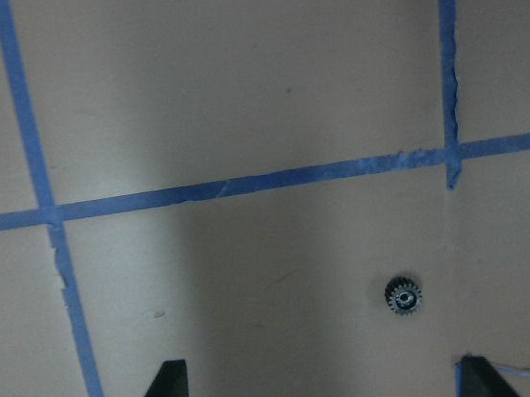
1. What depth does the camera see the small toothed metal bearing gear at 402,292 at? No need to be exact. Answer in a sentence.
Measured from the camera, the small toothed metal bearing gear at 402,292 is 28cm away.
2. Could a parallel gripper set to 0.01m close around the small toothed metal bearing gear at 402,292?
no
